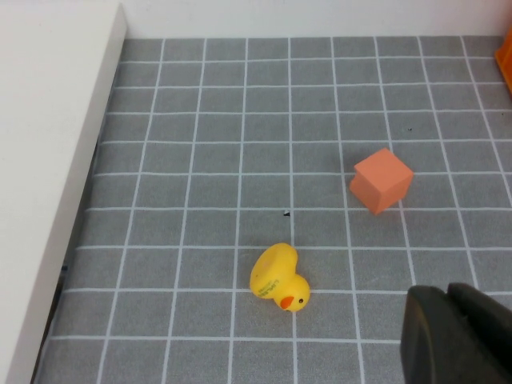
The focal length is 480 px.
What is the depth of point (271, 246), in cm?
39.6
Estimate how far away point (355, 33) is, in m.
0.578
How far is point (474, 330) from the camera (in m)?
0.090
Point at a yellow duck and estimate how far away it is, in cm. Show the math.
Location: (274, 279)
Opposite edges: (256, 262), (310, 289)
Span in pixels = √((310 − 256)² + (289 − 262)²) = 60 px
True span ≈ 4.8 cm
Distance = focal length × true span / span in pixels = 480 × 4.8 / 60 = 38.4 cm
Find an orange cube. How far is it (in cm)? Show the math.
Location: (382, 179)
Opposite edges: (360, 200), (400, 160)
Span in pixels = √((400 − 360)² + (200 − 160)²) = 57 px
True span ≈ 5.0 cm
Distance = focal length × true span / span in pixels = 480 × 5.0 / 57 = 42.1 cm
